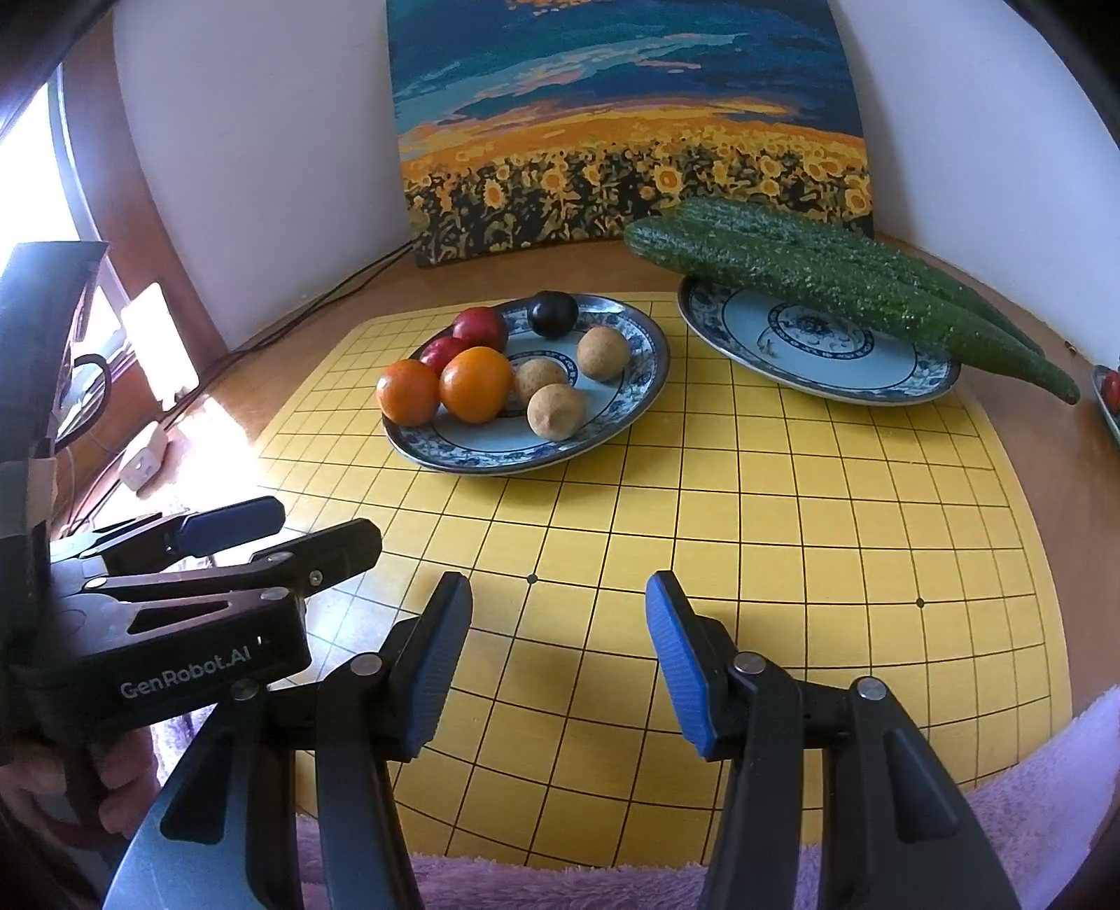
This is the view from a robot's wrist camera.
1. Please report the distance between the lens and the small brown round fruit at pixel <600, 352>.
Around 19.2 centimeters
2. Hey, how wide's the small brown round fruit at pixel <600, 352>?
Around 2.5 centimeters
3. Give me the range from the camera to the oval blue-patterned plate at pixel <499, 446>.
Around 18.9 centimeters
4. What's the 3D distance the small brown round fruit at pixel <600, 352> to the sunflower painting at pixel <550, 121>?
Around 31.3 centimeters
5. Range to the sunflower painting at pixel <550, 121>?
Around 31.7 centimeters
